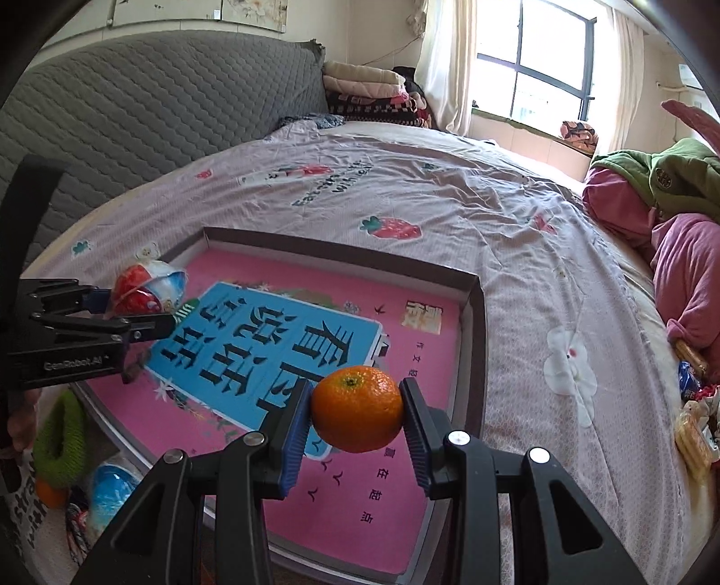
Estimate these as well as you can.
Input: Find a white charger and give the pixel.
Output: not in the image
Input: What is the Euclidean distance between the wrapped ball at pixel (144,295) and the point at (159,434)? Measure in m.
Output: 0.092
